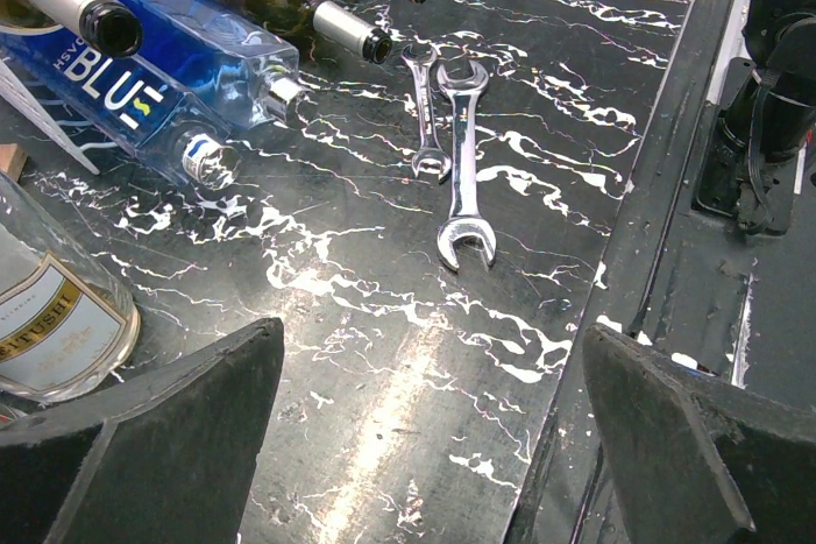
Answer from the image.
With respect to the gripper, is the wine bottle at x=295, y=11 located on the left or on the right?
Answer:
left
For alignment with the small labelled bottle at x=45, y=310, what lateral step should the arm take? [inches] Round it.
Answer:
8 in to the left
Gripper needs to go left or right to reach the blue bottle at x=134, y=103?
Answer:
left
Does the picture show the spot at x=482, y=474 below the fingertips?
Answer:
yes
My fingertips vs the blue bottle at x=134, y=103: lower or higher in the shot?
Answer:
lower
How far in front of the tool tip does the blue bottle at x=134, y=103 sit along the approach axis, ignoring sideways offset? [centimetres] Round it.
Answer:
23 cm
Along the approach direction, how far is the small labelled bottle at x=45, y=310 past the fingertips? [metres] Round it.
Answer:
0.07 m
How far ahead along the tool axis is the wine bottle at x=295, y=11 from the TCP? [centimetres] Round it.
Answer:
38 cm
